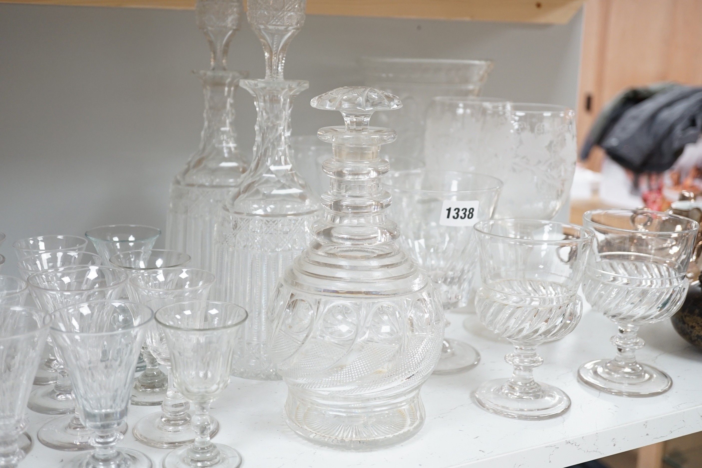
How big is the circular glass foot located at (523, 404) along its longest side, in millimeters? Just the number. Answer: 69
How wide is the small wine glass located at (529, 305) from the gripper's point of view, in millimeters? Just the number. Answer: 78
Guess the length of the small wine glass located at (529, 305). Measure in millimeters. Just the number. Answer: 146
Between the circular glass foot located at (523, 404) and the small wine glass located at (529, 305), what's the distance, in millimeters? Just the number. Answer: 75
